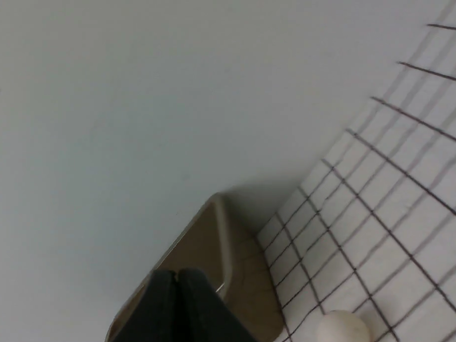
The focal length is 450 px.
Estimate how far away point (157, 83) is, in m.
0.546
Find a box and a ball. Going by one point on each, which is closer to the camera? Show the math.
Box: pixel (232, 263), depth ≈ 48.4 cm
Ball: pixel (343, 333), depth ≈ 40.5 cm
Depths: 40.5 < 48.4
Closer: ball
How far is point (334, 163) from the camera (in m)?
0.585
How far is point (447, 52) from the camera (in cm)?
50.8
